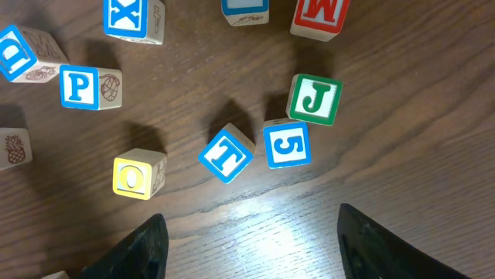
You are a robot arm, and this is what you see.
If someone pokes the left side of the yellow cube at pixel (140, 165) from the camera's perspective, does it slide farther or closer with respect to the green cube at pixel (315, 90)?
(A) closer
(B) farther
A
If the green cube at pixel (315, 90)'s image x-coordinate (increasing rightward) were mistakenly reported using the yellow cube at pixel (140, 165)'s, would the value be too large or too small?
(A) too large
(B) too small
B
